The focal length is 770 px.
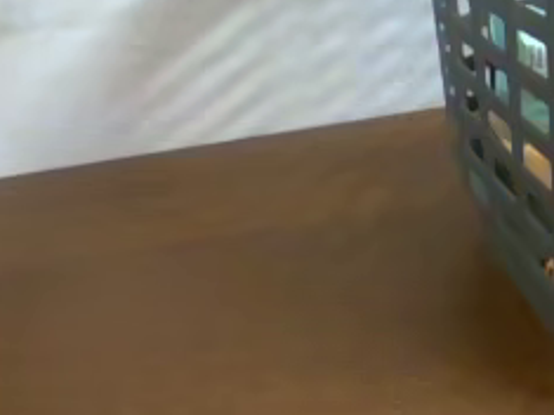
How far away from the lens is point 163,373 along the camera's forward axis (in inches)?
15.00

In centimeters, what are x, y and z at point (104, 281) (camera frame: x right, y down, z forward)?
(-10.6, 4.6, 46.1)

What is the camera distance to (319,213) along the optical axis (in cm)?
50.8

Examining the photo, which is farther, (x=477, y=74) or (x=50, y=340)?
(x=50, y=340)

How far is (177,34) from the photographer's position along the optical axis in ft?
1.929

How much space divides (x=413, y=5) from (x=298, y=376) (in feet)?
1.100

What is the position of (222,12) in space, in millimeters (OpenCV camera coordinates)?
(-43, -146, 585)

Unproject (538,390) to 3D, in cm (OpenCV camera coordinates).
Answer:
(10.9, 7.9, 35.0)

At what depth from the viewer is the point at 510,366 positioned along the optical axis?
365 millimetres

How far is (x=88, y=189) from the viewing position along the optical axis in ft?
1.909

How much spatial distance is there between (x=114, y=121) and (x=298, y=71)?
0.492ft

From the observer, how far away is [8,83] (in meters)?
0.586

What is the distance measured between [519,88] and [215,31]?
1.022ft

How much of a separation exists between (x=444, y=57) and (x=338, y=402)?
189mm

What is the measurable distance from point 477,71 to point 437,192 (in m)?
0.153

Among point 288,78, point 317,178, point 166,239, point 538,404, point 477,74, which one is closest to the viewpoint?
point 538,404

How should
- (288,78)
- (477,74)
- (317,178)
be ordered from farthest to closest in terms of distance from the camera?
(288,78), (317,178), (477,74)

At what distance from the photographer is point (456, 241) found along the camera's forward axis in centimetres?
46.2

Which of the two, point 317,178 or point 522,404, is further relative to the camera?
point 317,178

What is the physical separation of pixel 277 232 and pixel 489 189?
0.133 m

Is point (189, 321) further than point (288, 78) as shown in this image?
No

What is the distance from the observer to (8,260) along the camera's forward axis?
498 mm

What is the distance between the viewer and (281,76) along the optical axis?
0.614 m
